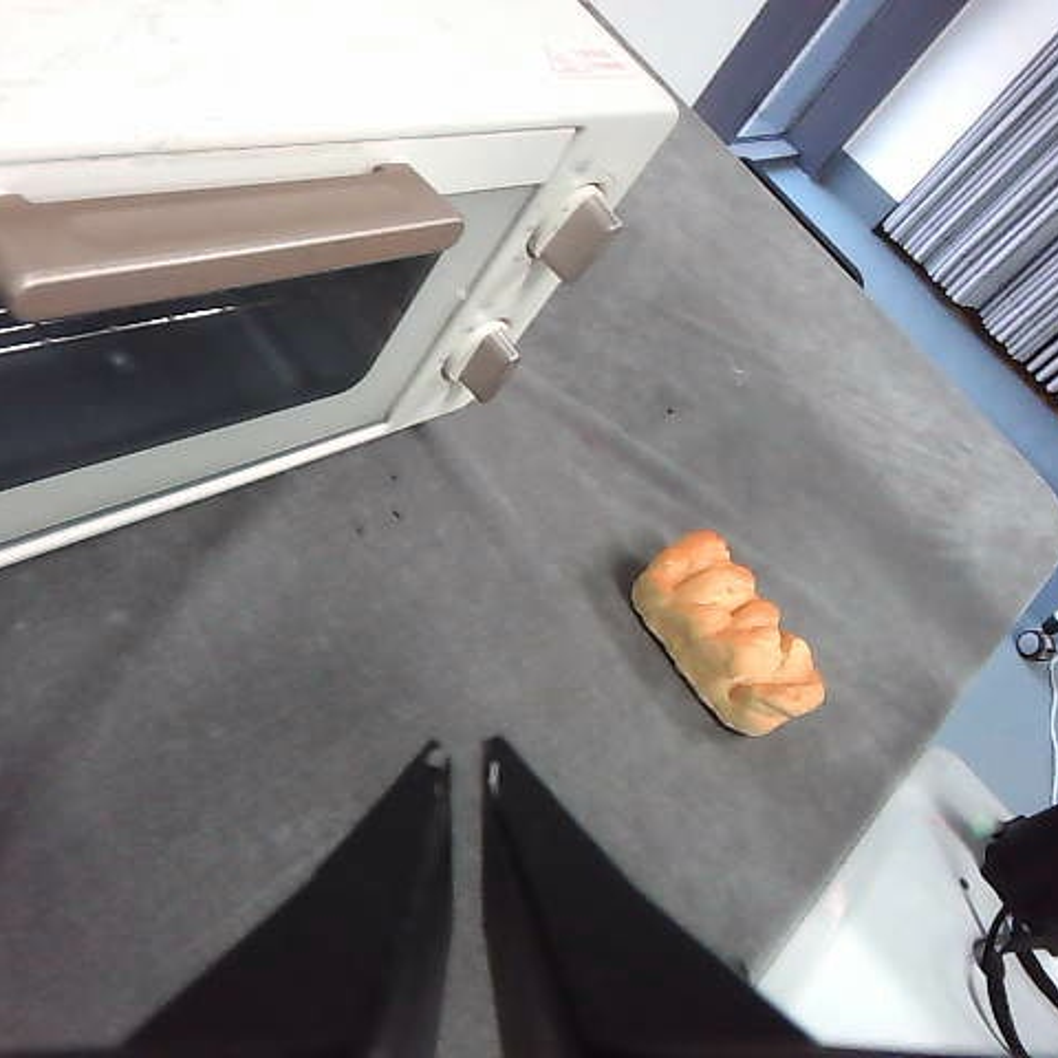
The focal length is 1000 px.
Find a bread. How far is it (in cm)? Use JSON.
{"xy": [732, 631], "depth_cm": 48.3}
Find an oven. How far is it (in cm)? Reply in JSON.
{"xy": [146, 245], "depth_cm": 21.5}
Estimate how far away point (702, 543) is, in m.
0.513
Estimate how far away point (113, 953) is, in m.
0.313
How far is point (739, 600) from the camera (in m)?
0.496
